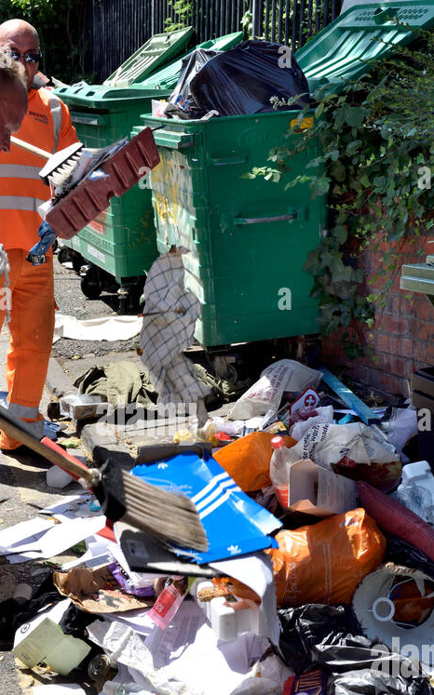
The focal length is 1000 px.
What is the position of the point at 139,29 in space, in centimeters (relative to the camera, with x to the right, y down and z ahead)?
(-92, -368, 1214)

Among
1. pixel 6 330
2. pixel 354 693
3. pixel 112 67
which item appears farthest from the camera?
pixel 112 67

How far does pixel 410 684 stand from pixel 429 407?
1486mm

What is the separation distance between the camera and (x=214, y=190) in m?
5.48

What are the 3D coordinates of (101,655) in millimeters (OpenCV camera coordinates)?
(-388, 1037, 3275)

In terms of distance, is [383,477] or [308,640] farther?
[383,477]

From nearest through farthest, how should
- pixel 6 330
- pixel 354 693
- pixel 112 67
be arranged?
pixel 354 693 < pixel 6 330 < pixel 112 67

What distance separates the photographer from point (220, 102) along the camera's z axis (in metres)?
5.75

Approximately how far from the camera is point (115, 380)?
6154 millimetres

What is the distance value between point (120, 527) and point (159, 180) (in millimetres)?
3165

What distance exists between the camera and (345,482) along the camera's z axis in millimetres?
3907

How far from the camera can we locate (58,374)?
22.2 ft

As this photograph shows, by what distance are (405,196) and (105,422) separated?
6.69 feet

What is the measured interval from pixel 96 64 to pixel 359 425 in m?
11.2

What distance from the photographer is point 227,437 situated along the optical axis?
4.98 metres

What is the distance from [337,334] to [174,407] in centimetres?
104

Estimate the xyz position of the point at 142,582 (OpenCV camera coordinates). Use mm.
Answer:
(-274, 878, 3665)

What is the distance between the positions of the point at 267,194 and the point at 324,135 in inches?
16.6

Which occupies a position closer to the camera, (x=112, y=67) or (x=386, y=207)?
(x=386, y=207)

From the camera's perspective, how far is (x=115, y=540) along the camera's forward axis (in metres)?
3.96

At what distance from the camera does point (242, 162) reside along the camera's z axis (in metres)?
5.49

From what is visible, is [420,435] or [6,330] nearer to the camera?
[420,435]

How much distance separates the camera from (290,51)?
19.1ft
